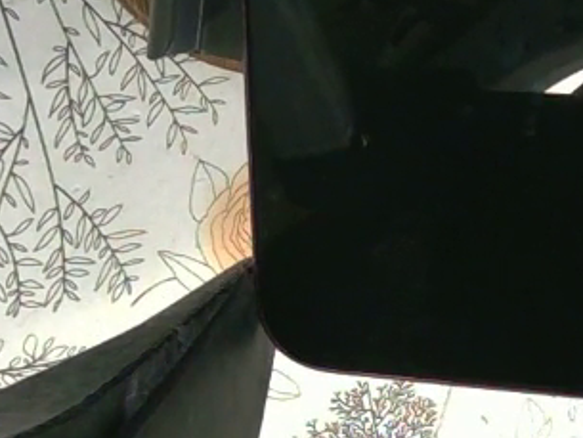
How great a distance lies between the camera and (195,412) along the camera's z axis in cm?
11.5

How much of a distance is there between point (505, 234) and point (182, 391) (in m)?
0.05

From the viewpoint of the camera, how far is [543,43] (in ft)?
0.34

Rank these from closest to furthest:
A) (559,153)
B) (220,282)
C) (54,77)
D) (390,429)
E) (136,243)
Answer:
(559,153), (220,282), (54,77), (136,243), (390,429)

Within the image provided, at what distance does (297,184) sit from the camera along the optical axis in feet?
0.40

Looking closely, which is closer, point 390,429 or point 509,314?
point 509,314

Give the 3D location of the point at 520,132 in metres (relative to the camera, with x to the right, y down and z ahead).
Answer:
(0.031, -0.012, 0.108)

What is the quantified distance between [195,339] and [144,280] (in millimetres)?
106

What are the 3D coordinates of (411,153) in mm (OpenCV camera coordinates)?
(17, -9, 114)

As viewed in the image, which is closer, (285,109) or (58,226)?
(285,109)

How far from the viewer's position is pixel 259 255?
127mm

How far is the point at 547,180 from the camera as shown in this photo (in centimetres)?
10.9

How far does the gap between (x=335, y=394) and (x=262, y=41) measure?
16.2 centimetres

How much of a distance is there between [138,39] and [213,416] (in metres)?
0.10

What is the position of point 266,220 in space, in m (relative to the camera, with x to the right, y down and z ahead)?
(-0.003, 0.000, 0.124)

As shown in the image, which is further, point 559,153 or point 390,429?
point 390,429

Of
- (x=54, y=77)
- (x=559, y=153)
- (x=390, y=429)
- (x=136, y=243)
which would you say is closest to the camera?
(x=559, y=153)

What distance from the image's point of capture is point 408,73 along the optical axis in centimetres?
11.0

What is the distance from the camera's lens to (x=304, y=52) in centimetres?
11.3

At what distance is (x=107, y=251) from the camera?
0.693 ft

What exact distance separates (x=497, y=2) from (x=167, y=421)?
0.215 ft

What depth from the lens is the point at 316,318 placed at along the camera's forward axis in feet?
0.42
